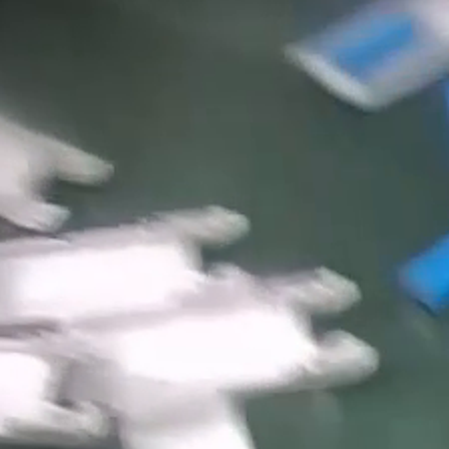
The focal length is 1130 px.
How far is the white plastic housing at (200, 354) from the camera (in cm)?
40.9
